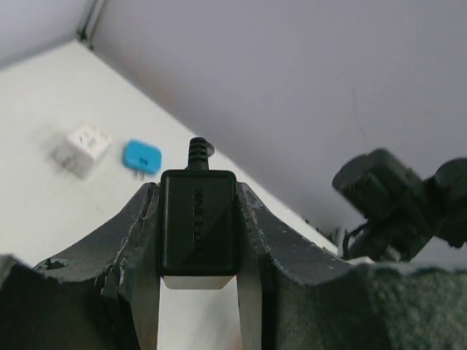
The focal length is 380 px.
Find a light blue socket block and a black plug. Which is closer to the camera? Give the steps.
Light blue socket block: at (141, 157), depth ~ 62.9 cm
Black plug: at (198, 262), depth ~ 11.2 cm
Compare the depths: 11.2 < 62.9
Closer to the camera: black plug
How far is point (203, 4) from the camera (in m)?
0.696
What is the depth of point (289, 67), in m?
0.707
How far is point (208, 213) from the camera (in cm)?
12.1
